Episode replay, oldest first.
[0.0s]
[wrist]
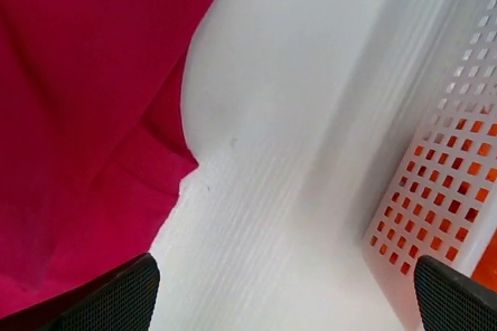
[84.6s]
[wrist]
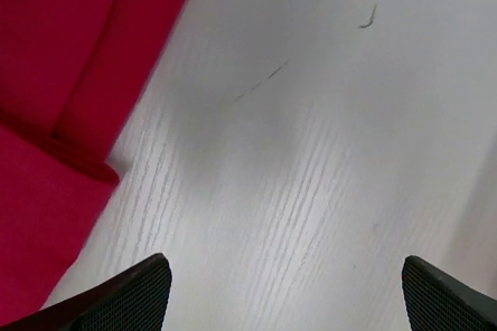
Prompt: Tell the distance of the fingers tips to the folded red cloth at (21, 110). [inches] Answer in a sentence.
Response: From the fingertips, the distance to the folded red cloth at (21, 110) comes to 6 inches.

